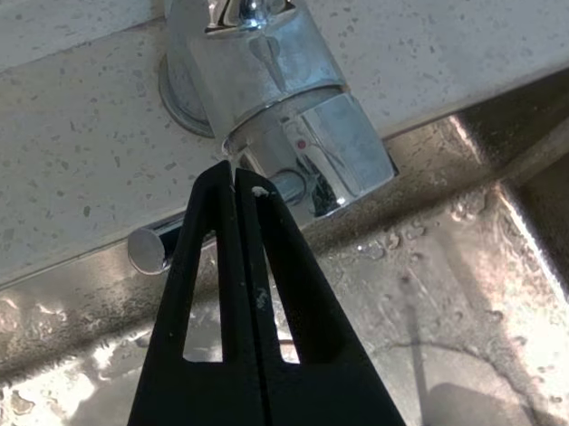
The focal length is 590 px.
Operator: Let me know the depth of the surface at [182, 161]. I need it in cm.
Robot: 24.4 centimetres.
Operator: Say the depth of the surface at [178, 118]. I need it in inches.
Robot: 9.8 inches.
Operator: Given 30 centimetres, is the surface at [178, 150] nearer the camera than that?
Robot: Yes.
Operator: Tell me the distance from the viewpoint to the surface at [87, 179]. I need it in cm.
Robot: 23.4 centimetres.
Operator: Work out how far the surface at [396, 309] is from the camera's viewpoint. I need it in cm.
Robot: 46.0 centimetres.
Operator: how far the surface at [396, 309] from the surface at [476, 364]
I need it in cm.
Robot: 6.7 centimetres.
